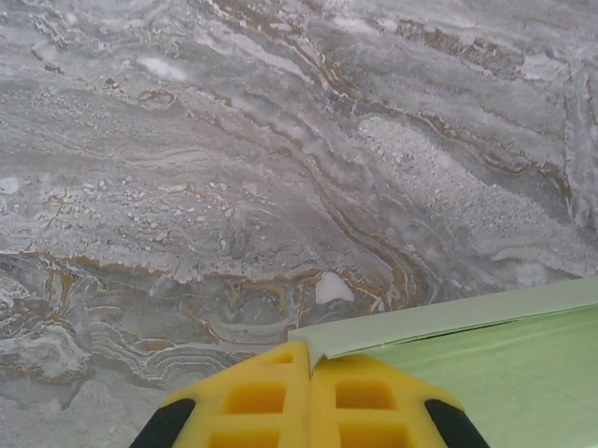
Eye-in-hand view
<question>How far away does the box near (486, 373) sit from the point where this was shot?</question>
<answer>11.0 cm.</answer>
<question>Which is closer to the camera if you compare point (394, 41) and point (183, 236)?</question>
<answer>Point (183, 236).</answer>
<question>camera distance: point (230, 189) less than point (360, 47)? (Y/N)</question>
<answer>Y.</answer>
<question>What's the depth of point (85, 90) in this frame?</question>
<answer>22.2 cm.</answer>
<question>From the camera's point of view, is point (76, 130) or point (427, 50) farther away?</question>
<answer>Point (427, 50).</answer>
